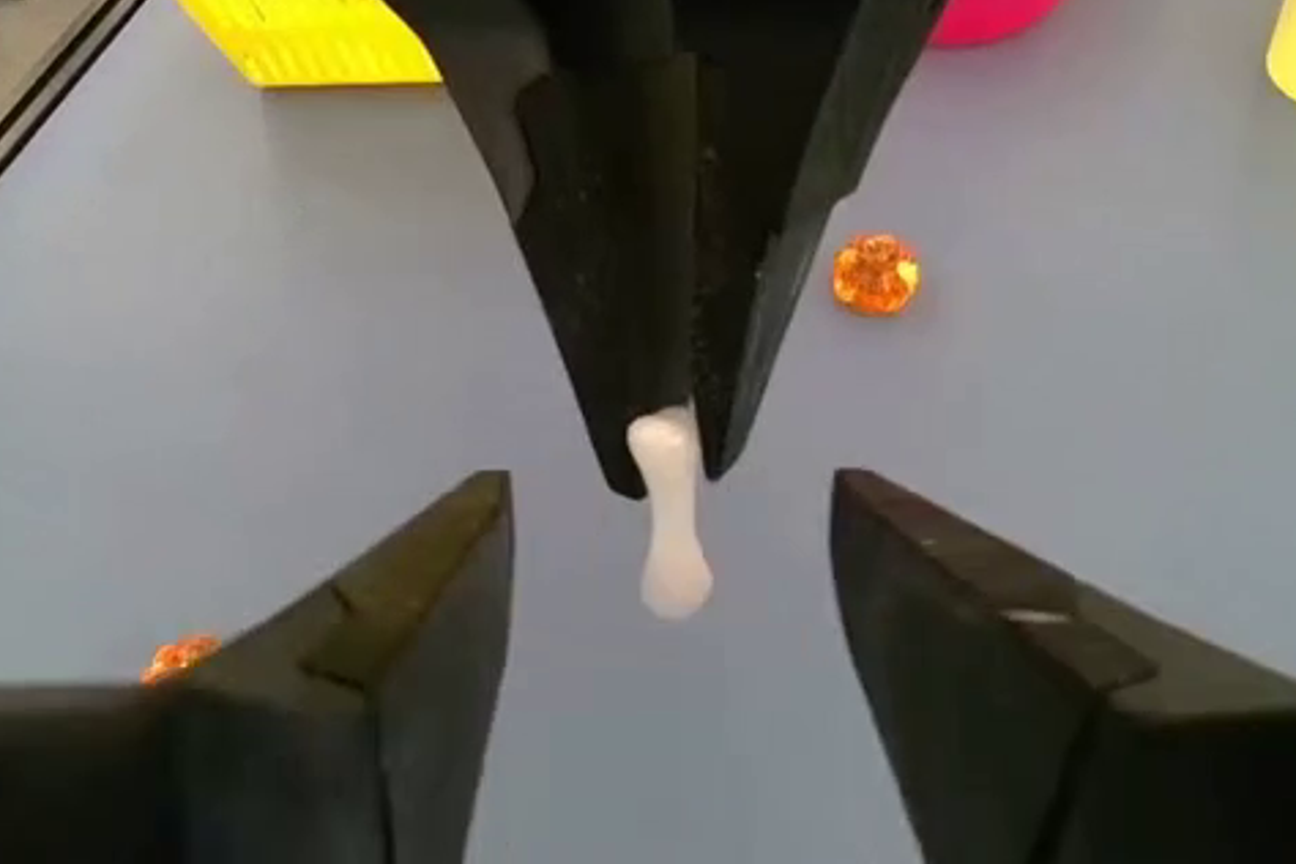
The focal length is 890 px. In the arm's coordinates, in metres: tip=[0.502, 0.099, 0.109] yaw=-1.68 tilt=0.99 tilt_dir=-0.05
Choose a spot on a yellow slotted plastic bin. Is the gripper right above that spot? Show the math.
Yellow slotted plastic bin: pixel (280, 4)
Where the gripper would land: (676, 525)
Error right in the image ≈ -0.111 m
Error up in the image ≈ 0.203 m
Image right, in the arm's axes = (cos(yaw), sin(yaw)) = (cos(-1.68), sin(-1.68)) = (-0.109, -0.994)
Image up, in the arm's axes = (-sin(yaw), cos(yaw)) = (0.994, -0.109)
Move = error right × image right + error up × image up = -0.111 × (-0.109, -0.994) + 0.203 × (0.994, -0.109) = (0.214, 0.088) m
New position = tip + move = (0.502, 0.099) + (0.214, 0.088) = (0.716, 0.187) m
Length of the move = √(0.214² + 0.088²) = 0.231 m
Lined up (within 0.02 m)? 0.231 ≥ 0.02, so no
